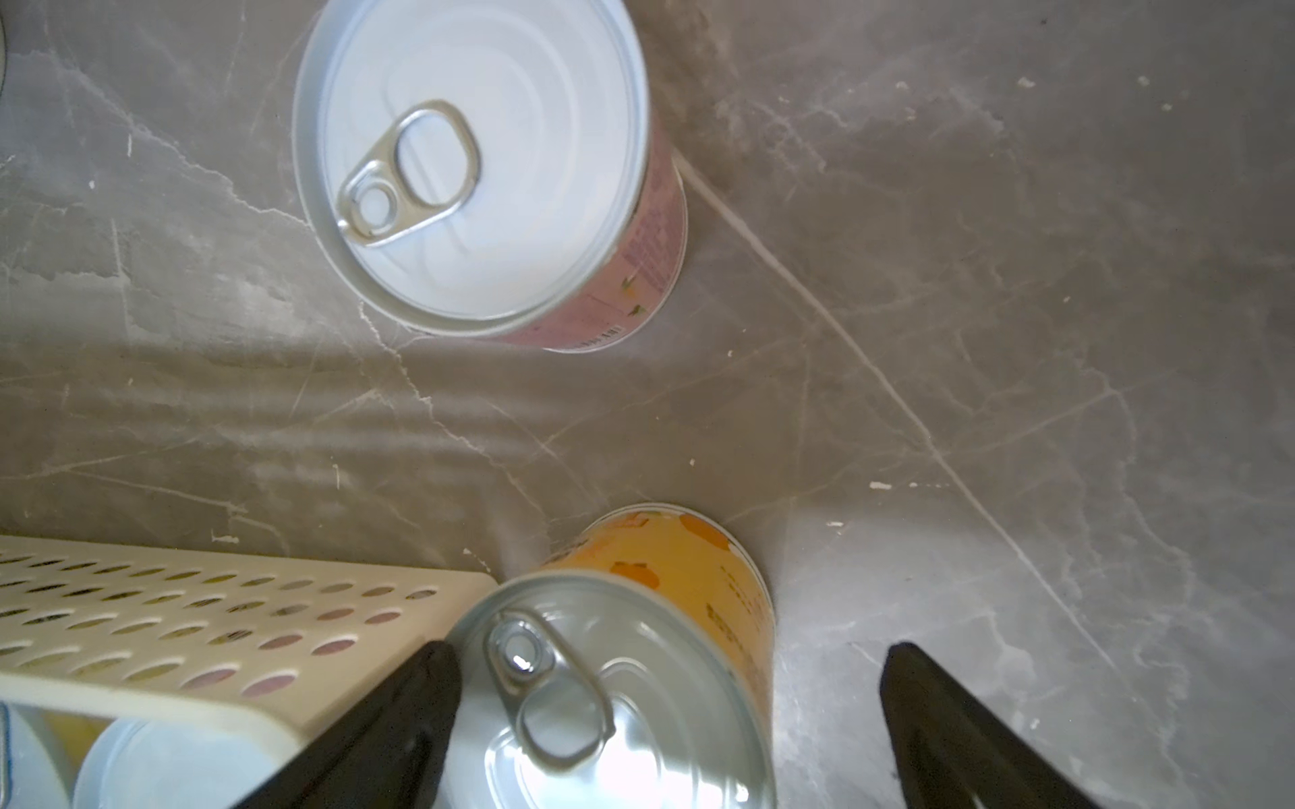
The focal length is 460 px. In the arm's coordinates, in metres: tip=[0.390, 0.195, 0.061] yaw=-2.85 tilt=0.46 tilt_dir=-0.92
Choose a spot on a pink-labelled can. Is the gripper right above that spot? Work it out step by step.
Pink-labelled can: pixel (492, 189)
Spot straight below the gripper: (691, 564)
Error right in the picture ≈ -0.035 m
Error up in the picture ≈ 0.092 m
Picture right, in the arm's axes = (cos(yaw), sin(yaw)) = (cos(-2.85), sin(-2.85)) = (-0.958, -0.287)
Picture up, in the arm's axes = (-sin(yaw), cos(yaw)) = (0.287, -0.958)
Move = error right × picture right + error up × picture up = -0.035 × (-0.958, -0.287) + 0.092 × (0.287, -0.958) = (0.060, -0.078) m
Goal = tip + move = (0.390, 0.195) + (0.060, -0.078) = (0.450, 0.117) m
Length of the move = √(0.060² + (-0.078)²) = 0.098 m
Lined up (within 0.02 m)? 0.098 ≥ 0.02, so no
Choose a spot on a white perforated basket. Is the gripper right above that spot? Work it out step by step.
White perforated basket: pixel (226, 642)
Spot straight below the gripper: (691, 564)
Error right in the picture ≈ -0.125 m
Error up in the picture ≈ -0.012 m
Picture right, in the arm's axes = (cos(yaw), sin(yaw)) = (cos(-2.85), sin(-2.85)) = (-0.958, -0.287)
Picture up, in the arm's axes = (-sin(yaw), cos(yaw)) = (0.287, -0.958)
Move = error right × picture right + error up × picture up = -0.125 × (-0.958, -0.287) + (-0.012) × (0.287, -0.958) = (0.116, 0.047) m
Goal = tip + move = (0.390, 0.195) + (0.116, 0.047) = (0.506, 0.242) m
Length of the move = √(0.116² + 0.047²) = 0.125 m
Lined up (within 0.02 m)? 0.125 ≥ 0.02, so no
